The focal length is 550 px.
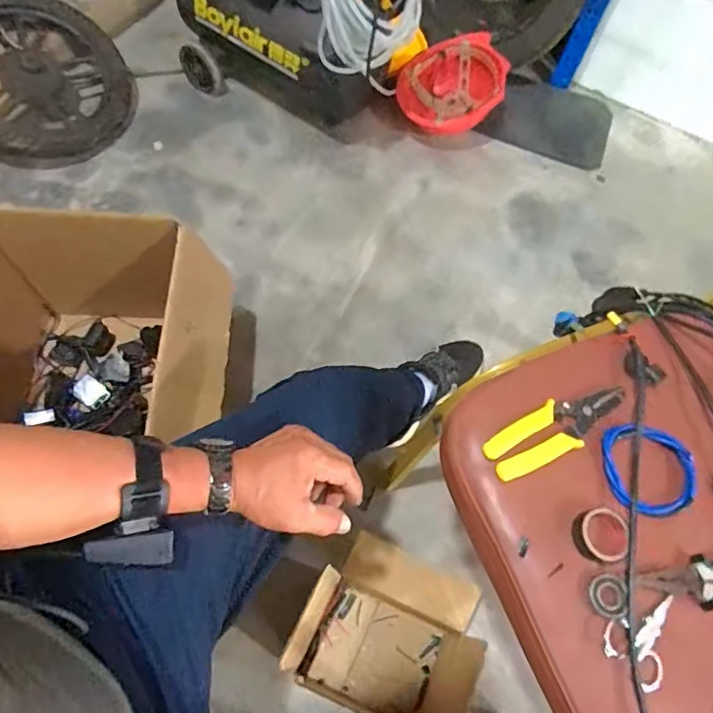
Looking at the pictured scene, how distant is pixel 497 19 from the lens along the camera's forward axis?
1324 mm

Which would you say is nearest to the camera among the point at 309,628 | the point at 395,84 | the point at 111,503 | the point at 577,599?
the point at 111,503

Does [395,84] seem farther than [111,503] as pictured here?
Yes

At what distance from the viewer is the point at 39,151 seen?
1.15 metres

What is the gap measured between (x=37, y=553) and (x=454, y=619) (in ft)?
1.84

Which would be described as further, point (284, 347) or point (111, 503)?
point (284, 347)

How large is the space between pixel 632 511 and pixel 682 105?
1247mm

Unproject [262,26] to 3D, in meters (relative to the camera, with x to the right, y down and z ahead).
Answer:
(-0.198, -0.693, 1.148)

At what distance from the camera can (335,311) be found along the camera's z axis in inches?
43.09

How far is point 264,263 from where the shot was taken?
113.4 centimetres

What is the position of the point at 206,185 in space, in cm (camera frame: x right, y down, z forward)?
(-33.6, -38.4, 122.7)

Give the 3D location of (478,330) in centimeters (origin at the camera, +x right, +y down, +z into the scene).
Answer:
(24.8, -5.2, 110.8)

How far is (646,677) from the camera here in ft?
1.46

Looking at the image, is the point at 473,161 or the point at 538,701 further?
the point at 473,161

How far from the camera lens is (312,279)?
1.12 meters

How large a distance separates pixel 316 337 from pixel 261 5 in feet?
2.22

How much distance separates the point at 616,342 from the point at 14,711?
1.903 ft

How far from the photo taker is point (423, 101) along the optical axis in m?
1.23

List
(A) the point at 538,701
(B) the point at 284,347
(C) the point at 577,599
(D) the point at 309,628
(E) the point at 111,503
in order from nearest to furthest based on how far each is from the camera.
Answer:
(E) the point at 111,503, (C) the point at 577,599, (D) the point at 309,628, (A) the point at 538,701, (B) the point at 284,347

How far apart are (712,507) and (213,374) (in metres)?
0.64

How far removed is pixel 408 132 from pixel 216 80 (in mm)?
459

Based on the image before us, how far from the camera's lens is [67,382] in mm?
931

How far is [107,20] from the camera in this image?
4.412 ft
